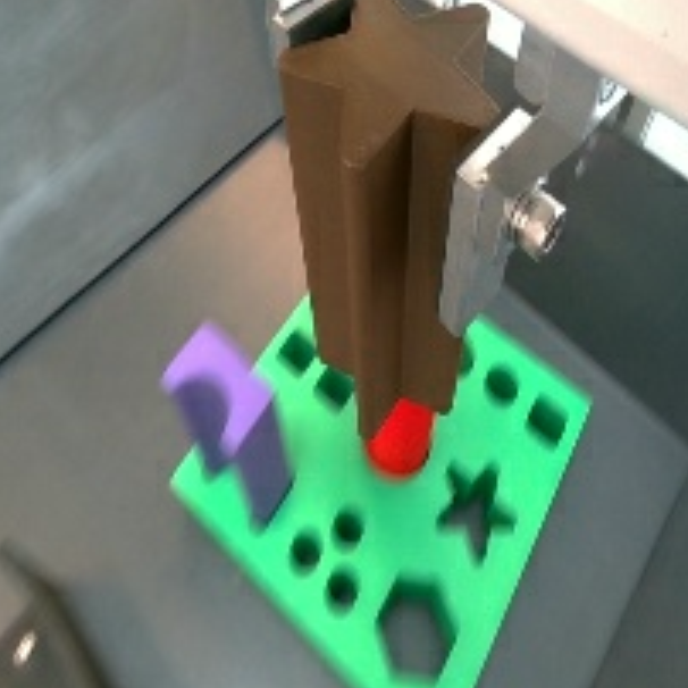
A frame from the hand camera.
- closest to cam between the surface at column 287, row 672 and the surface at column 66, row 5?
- the surface at column 287, row 672
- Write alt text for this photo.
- A gripper holds a brown block above a green board with cut-out holes, with red and purple pieces on it.
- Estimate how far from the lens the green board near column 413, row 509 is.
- 379 mm
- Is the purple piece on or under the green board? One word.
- On
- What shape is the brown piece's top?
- A star
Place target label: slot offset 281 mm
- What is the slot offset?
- 281 mm
